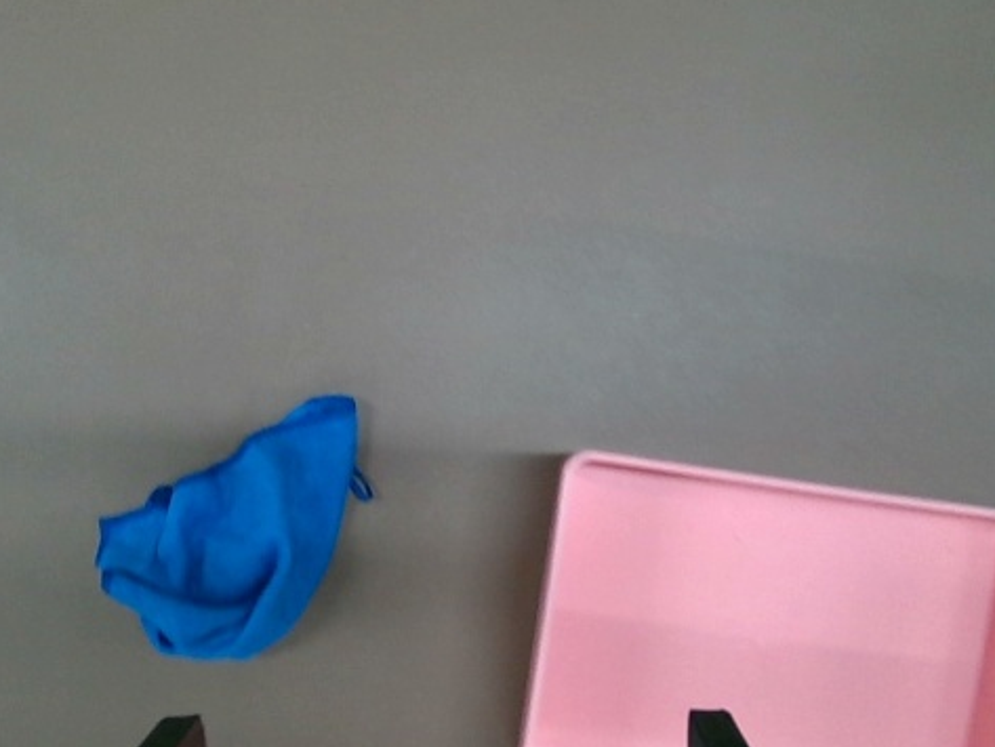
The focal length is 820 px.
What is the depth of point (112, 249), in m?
0.52
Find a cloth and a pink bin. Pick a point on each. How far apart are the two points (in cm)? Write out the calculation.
Cloth: at (217, 562), depth ≈ 50.3 cm
Pink bin: at (914, 657), depth ≈ 54.6 cm
Difference across the image ≈ 46.0 cm
Depth difference = 54.6 - 50.3 = 4.3 cm
Distance = sqrt(difference across the image^2 + depth difference^2) = sqrt(46.0^2 + 4.3^2) = 46.2 cm
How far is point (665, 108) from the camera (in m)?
0.52
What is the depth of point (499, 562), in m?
0.54
